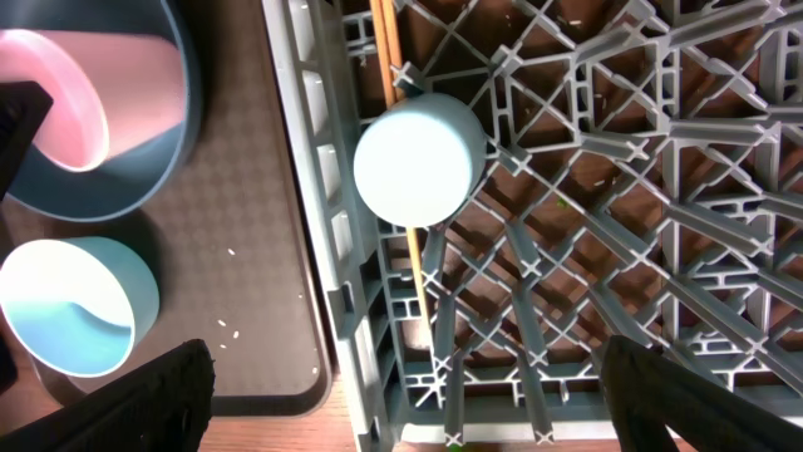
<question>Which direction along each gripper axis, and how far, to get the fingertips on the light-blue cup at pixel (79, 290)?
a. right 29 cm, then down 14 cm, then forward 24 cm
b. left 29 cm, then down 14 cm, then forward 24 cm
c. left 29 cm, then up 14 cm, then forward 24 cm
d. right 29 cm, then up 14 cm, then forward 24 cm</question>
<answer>b</answer>
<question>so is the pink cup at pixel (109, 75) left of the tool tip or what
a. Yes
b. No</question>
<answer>a</answer>
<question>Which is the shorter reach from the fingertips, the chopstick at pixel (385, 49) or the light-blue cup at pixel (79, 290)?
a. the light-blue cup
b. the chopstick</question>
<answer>b</answer>
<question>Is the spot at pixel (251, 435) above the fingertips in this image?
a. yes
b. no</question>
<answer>b</answer>
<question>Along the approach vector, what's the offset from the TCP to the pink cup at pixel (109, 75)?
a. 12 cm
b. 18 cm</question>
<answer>b</answer>
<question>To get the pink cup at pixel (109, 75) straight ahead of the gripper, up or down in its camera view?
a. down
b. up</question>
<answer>b</answer>
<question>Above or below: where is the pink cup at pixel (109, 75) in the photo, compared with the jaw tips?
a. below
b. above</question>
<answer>b</answer>
